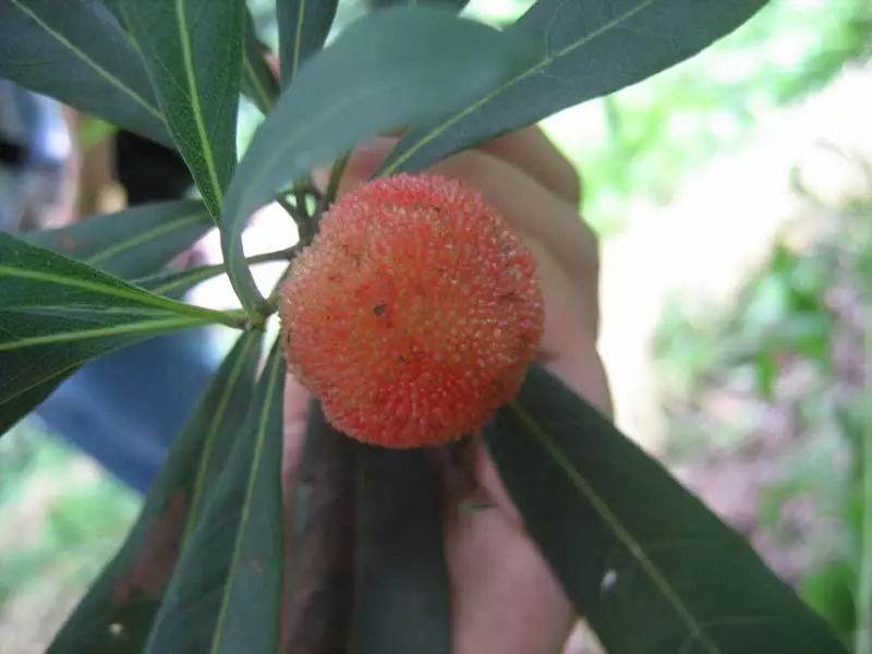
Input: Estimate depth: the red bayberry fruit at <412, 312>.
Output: 5 in.
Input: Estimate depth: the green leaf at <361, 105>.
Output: 4 in.
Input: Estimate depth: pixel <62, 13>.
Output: 6 in.
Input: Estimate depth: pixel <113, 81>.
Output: 6 in.
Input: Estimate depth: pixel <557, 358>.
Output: 7 in.
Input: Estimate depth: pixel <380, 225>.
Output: 5 in.
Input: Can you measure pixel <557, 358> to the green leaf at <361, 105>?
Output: 3 in.
